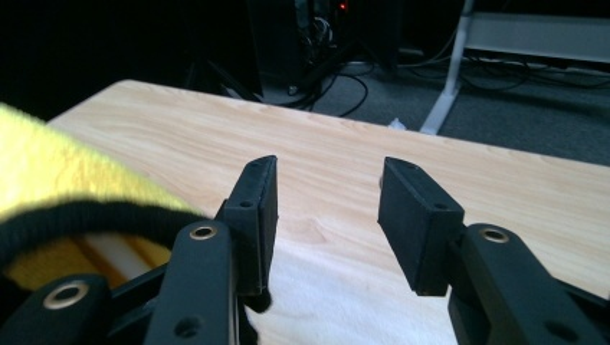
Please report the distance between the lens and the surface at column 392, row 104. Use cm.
151.8 centimetres

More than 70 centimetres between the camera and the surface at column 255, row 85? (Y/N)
Y

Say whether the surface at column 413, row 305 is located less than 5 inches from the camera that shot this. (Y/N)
N

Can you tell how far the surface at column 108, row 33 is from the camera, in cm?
109.2 centimetres

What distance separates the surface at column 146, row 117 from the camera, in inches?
18.6 inches

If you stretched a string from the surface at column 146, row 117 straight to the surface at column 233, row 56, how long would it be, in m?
1.041 metres

